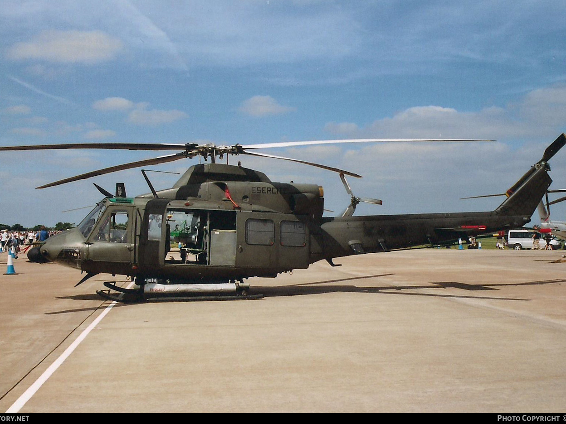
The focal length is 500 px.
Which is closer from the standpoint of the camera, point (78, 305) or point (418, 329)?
point (418, 329)

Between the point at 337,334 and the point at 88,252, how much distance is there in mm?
6291

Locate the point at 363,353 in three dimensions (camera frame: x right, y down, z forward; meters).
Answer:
(1.05, 1.85, 6.56)

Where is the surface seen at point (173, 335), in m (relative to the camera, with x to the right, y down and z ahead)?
(-1.69, 1.92, 7.75)

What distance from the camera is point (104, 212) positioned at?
1157 centimetres

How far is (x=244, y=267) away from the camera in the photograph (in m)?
12.0

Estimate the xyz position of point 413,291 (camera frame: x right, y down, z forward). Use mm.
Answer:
(3626, 2195, 13915)

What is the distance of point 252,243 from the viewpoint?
12044mm

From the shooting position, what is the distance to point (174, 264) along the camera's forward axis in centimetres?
1168

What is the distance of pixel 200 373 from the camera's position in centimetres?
564

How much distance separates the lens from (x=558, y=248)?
47.4m

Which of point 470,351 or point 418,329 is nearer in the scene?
point 470,351

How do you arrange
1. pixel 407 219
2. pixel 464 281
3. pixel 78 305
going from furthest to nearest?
pixel 464 281 → pixel 407 219 → pixel 78 305

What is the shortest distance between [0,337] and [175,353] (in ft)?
10.3

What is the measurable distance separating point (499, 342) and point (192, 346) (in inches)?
171

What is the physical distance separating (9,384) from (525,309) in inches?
377

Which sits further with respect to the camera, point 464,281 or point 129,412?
point 464,281

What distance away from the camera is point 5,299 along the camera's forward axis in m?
12.1

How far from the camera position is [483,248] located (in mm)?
56605

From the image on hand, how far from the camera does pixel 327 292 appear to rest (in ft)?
43.7

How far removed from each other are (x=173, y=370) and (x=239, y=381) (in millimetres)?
916

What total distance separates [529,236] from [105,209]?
164 feet

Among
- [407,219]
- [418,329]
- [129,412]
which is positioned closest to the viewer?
[129,412]
